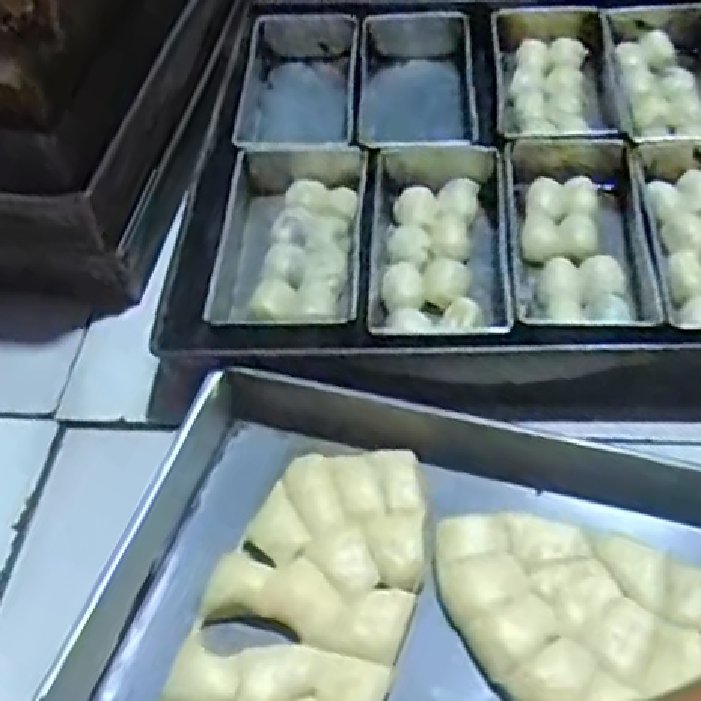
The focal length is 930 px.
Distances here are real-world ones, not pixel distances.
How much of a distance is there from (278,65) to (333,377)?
0.43m

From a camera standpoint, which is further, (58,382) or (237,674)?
(58,382)

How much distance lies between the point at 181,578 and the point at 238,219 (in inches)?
12.02

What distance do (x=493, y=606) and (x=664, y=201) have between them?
14.32 inches

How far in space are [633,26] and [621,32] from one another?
1.2cm

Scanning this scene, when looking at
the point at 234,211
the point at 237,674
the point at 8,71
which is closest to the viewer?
the point at 237,674

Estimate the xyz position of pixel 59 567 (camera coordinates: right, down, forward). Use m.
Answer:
(-0.184, 0.138, 0.603)

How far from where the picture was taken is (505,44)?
2.978 feet

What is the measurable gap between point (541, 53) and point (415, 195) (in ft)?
0.77

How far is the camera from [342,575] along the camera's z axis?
54.9cm

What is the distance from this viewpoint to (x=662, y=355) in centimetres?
59.2

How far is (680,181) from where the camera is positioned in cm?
74.2

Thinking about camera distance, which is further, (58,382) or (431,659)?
(58,382)

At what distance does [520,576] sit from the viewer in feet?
1.78

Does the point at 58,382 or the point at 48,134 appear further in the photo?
the point at 58,382

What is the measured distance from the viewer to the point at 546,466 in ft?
1.90

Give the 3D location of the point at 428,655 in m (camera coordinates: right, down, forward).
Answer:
(0.044, 0.171, 0.522)

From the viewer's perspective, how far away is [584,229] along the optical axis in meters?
0.73

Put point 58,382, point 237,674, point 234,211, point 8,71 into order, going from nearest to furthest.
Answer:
point 237,674 < point 8,71 < point 58,382 < point 234,211

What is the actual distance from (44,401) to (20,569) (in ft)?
0.42

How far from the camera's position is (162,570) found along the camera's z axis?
1.918 ft

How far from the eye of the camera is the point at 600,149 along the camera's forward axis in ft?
2.46

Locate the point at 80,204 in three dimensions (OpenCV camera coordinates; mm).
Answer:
(-185, -101, 651)
